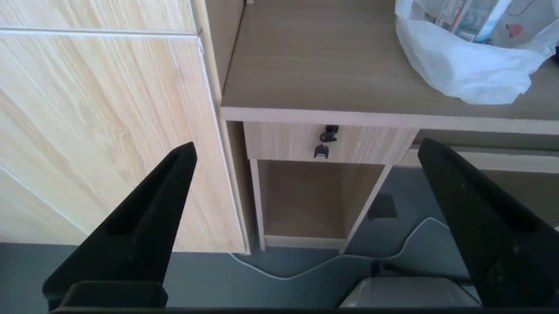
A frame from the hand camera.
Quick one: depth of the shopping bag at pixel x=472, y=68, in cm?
Close to 41.7 centimeters.
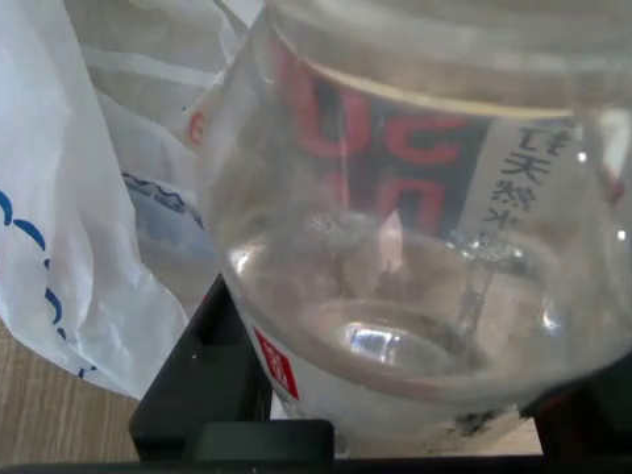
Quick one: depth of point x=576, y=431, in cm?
Close to 7.2 centimeters.
